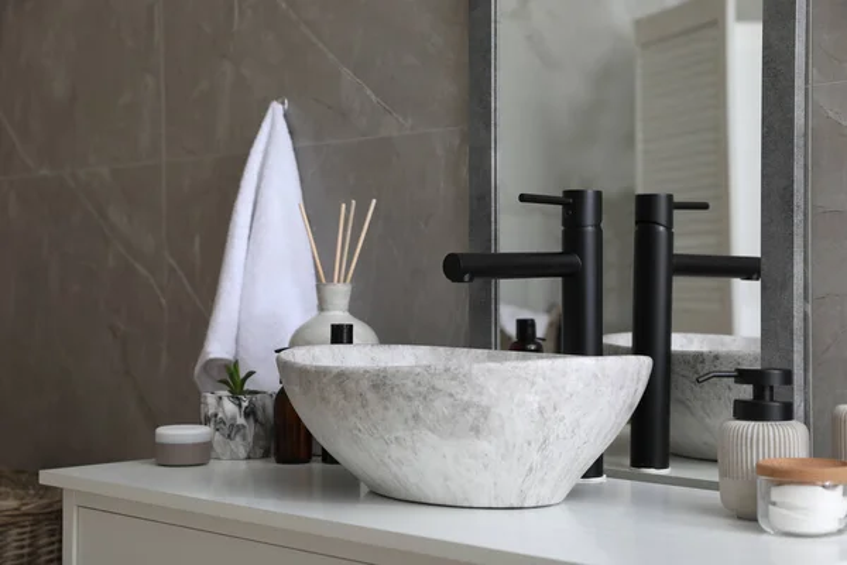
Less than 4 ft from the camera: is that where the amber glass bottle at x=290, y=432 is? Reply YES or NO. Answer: NO
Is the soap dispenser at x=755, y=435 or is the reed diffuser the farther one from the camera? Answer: reed diffuser
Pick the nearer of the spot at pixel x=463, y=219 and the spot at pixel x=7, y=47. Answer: spot at pixel x=463, y=219
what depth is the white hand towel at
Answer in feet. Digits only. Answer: 7.9
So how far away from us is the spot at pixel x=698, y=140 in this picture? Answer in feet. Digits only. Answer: 6.7
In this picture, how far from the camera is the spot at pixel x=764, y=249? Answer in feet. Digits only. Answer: 6.5
